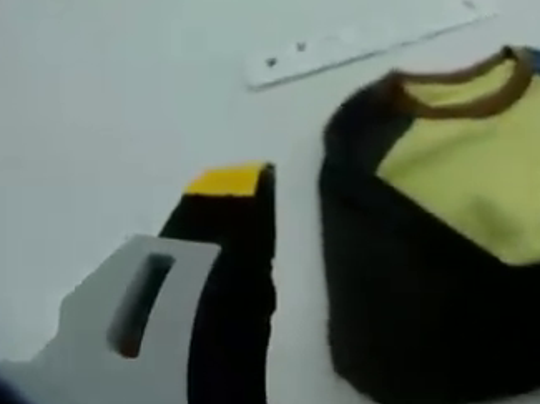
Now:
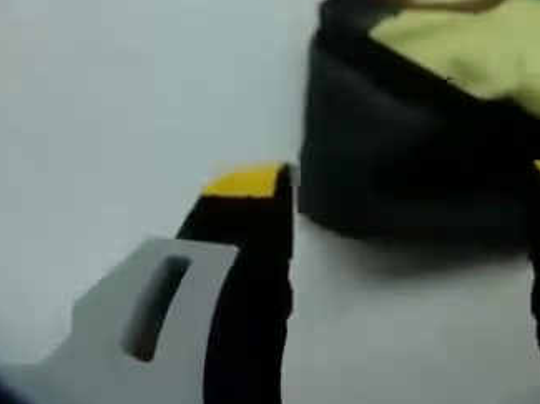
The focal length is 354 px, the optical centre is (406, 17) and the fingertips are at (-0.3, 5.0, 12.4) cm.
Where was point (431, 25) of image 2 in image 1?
[446, 142]
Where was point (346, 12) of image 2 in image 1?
[353, 138]
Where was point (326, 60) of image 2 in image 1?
[336, 212]
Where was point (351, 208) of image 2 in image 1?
[384, 387]
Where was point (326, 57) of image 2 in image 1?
[335, 207]
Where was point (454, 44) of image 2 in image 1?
[474, 170]
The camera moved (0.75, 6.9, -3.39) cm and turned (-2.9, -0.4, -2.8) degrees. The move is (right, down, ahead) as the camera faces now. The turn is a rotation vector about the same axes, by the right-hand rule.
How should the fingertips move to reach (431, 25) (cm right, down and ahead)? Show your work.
Match in image 1: (446, 142)
Lens distortion: small
Corrected for the turn = (446, 142) rotated by (2.9, 0.4, 2.8) degrees = (442, 124)
Disparity in y = 124 − 25 = 99 px
Pixels from centre = 124 − 17 = 107 px
Depth = (focal length × move down − pixels from centre × move ahead) ÷ disparity = (354 × 6.9 − 107 × (-3.39)) ÷ 99 = (2442.6 − (-362.73)) ÷ 99 = 2805.33 ÷ 99 = 28.3 cm
Right of the camera = (x − centre x) × depth ÷ focal length = (431 − 406) × 28.3 ÷ 354 = 2.0 cm
Down from the camera = (y − centre y) × depth ÷ focal length = (25 − 17) × 28.3 ÷ 354 = 0.6 cm
Offset = (right, down, depth) − fingertips = (2.0, 0.6, 28.3) − (-0.3, 5.0, 12.4) = (2.3, -4.4, 15.9) cm
Is that point where the fingertips would close? no
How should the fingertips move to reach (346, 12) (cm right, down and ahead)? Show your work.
Match in image 1: (353, 138)
Lens distortion: small
Corrected for the turn = (353, 138) rotated by (2.9, 0.4, 2.8) degrees = (351, 116)
Disparity in y = 116 − 12 = 104 px
Pixels from centre = 116 − 17 = 99 px
Depth = (focal length × move down − pixels from centre × move ahead) ÷ disparity = (354 × 6.9 − 99 × (-3.39)) ÷ 104 = (2442.6 − (-335.61)) ÷ 104 = 2778.21 ÷ 104 = 26.7 cm
Right of the camera = (x − centre x) × depth ÷ focal length = (346 − 406) × 26.7 ÷ 354 = -4.5 cm
Down from the camera = (y − centre y) × depth ÷ focal length = (12 − 17) × 26.7 ÷ 354 = -0.4 cm
Offset = (right, down, depth) − fingertips = (-4.5, -0.4, 26.7) − (-0.3, 5.0, 12.4) = (-4.2, -5.4, 14.3) cm
Is that point where the fingertips would close? no
